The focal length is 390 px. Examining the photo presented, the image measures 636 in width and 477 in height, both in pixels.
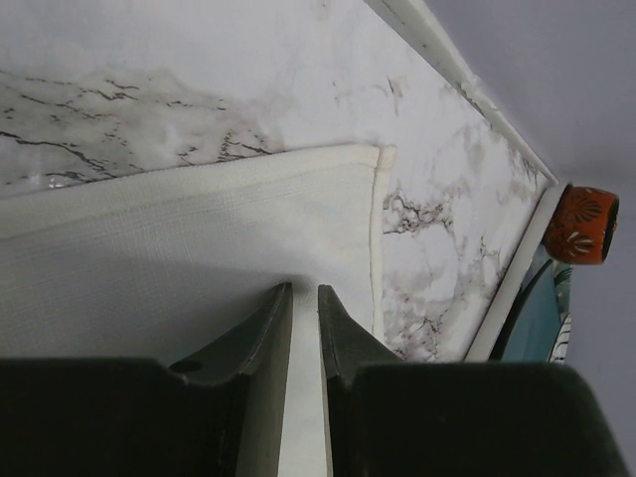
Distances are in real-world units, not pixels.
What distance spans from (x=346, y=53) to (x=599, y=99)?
197 millimetres

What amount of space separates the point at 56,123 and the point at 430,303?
0.23 metres

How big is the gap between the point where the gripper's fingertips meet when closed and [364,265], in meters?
0.05

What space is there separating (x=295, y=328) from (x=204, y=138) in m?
0.09

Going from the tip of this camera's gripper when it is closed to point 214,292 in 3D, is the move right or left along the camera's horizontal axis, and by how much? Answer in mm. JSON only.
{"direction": "left", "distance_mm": 29}

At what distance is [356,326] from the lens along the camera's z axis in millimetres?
100

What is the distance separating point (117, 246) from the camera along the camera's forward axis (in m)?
0.10

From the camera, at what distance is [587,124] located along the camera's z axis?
29.3 cm

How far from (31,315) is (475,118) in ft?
0.83

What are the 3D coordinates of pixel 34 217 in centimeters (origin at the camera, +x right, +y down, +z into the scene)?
(-6.6, -0.6, 8.8)

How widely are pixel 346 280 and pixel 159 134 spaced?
0.350ft

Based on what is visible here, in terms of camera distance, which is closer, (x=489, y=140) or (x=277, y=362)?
(x=277, y=362)

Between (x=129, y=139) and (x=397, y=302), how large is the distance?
168 mm

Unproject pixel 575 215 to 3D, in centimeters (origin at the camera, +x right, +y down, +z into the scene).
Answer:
(25.2, -2.8, 38.1)

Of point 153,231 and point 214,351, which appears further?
point 153,231

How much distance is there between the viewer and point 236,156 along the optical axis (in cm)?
12.4

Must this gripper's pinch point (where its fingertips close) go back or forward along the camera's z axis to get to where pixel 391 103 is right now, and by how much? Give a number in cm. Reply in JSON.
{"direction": "forward", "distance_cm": 3.1}

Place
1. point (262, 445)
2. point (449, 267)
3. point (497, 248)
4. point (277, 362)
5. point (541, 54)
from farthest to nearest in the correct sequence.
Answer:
1. point (497, 248)
2. point (449, 267)
3. point (541, 54)
4. point (277, 362)
5. point (262, 445)

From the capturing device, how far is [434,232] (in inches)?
9.48

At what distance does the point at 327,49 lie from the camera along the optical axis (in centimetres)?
14.3

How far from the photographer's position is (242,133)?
125mm

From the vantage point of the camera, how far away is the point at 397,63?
0.579 ft

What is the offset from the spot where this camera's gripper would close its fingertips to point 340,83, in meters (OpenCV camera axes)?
(0.014, -0.081, 0.003)

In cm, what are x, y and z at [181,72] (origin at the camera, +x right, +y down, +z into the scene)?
(-3.8, -4.7, 10.6)

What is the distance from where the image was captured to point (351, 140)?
16.4 cm

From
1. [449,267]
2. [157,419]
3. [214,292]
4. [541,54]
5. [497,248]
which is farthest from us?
[497,248]

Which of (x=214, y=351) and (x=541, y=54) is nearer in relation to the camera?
(x=214, y=351)
